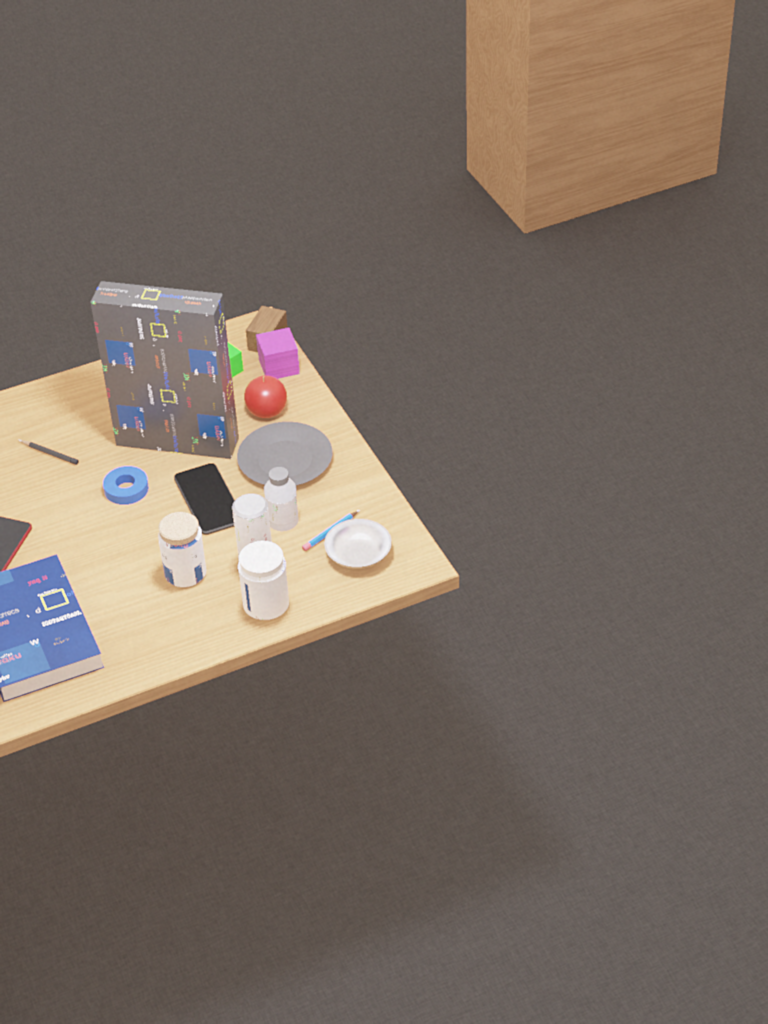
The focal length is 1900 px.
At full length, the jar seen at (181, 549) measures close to 11 cm.
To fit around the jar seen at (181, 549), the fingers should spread 6 cm.
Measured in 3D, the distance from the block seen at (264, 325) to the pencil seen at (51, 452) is 44 cm.
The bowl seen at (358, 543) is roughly 10 cm across.
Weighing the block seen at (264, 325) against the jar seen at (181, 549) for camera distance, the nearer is the jar.
